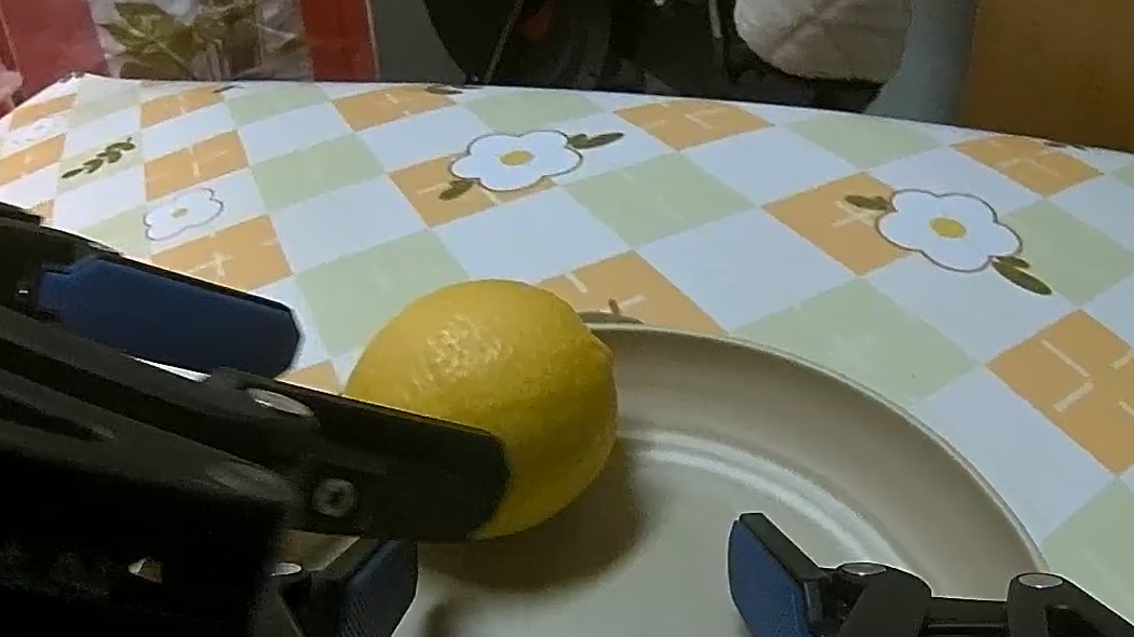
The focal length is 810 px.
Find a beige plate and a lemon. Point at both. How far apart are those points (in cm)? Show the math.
Beige plate: pixel (589, 633), depth ≈ 16.6 cm
Lemon: pixel (493, 354), depth ≈ 16.0 cm
Offset across the image ≈ 6.3 cm
Depth offset = 16.6 − 16.0 = 0.6 cm
Straight-line distance = √(offset across the image² + depth offset²) = √(6.3² + 0.6²) = 6.3 cm
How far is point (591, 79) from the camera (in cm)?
118.4
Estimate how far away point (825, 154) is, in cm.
32.5
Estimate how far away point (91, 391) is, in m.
0.066
